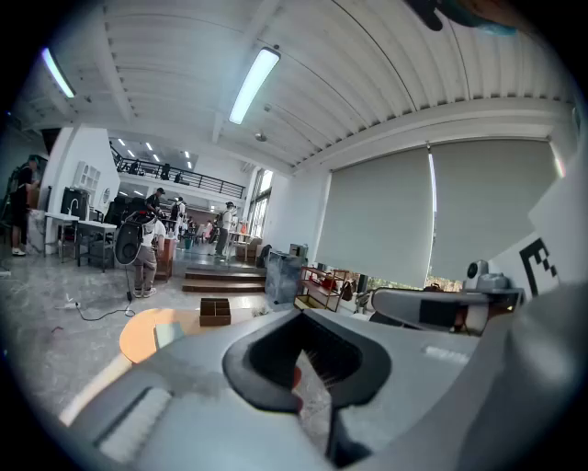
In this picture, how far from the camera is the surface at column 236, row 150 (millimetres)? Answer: Roughly 2403 mm
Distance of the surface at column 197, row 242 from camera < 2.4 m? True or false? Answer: False
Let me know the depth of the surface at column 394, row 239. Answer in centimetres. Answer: Roughly 152.4 cm
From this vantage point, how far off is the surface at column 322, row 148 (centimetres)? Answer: Roughly 235.5 cm
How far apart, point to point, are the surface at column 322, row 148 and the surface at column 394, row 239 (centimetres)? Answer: Roughly 205.3 cm
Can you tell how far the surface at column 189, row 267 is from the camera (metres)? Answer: Roughly 2.274 m
